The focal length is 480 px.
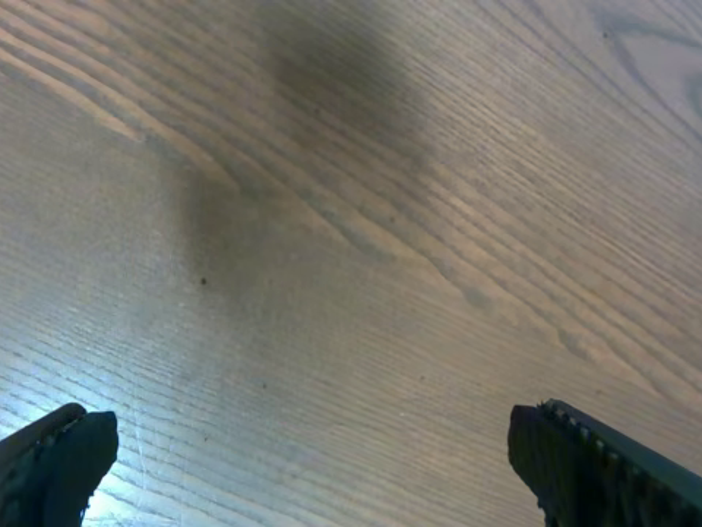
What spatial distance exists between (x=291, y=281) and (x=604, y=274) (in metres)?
0.236

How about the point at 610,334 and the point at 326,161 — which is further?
the point at 610,334

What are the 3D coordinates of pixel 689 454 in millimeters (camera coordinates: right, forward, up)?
(256, 380, -145)

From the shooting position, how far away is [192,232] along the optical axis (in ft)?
0.855

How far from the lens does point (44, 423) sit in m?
0.076

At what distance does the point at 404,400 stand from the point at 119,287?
0.595 ft

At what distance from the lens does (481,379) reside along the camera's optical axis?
0.320 metres

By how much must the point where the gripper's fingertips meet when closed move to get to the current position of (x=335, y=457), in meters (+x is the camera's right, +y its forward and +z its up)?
(-0.001, 0.187, -0.081)

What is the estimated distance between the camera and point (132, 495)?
24.1cm

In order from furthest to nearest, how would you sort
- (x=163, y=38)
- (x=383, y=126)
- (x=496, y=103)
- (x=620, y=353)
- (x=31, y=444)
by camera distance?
1. (x=620, y=353)
2. (x=496, y=103)
3. (x=383, y=126)
4. (x=163, y=38)
5. (x=31, y=444)

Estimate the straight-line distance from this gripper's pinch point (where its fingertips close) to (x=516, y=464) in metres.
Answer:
0.045

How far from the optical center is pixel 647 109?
39.0 centimetres

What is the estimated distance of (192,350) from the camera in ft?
0.842

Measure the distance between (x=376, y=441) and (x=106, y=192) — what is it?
0.213m

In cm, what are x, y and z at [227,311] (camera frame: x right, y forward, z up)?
(-7.1, 26.5, -2.7)

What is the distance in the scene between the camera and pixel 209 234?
264 millimetres

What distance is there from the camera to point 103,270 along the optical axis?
0.797 ft

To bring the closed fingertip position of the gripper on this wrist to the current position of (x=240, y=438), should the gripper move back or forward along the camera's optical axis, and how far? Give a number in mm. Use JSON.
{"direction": "forward", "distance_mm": 168}

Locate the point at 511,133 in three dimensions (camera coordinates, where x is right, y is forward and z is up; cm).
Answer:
(11.1, 34.2, 9.1)

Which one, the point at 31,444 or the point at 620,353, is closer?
the point at 31,444

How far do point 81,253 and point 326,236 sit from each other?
13.7 centimetres

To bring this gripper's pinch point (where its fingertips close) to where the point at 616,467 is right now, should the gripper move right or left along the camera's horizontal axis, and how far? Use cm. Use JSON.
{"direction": "right", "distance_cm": 4.8}

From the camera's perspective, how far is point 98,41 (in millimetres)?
249

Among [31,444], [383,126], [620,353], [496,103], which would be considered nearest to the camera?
[31,444]

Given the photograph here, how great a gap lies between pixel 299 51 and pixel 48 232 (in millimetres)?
178

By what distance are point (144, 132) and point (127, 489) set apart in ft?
0.632

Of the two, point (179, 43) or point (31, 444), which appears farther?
point (179, 43)
